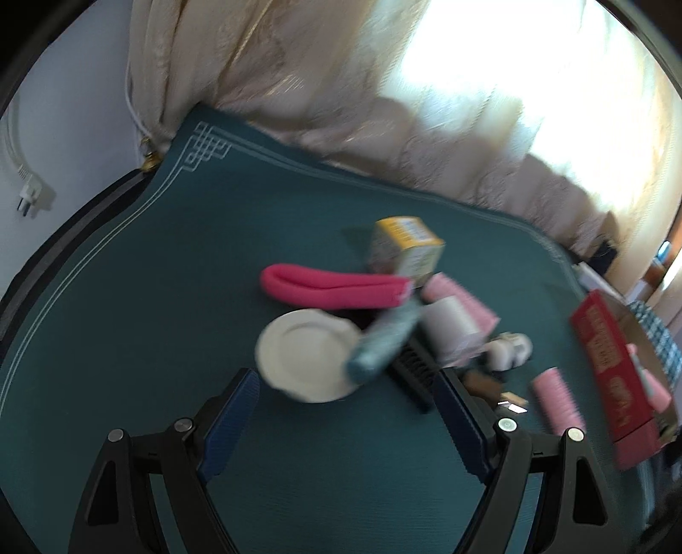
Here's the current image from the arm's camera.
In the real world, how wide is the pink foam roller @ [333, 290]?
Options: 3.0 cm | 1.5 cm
3.0 cm
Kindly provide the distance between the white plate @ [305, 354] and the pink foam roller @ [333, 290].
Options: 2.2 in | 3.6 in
2.2 in
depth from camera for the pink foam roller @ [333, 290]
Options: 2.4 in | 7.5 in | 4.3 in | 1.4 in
7.5 in
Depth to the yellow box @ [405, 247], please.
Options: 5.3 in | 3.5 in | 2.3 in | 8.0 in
8.0 in
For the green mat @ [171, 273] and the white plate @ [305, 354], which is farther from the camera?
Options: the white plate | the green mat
the green mat
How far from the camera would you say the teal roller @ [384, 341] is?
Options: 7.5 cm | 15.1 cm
15.1 cm
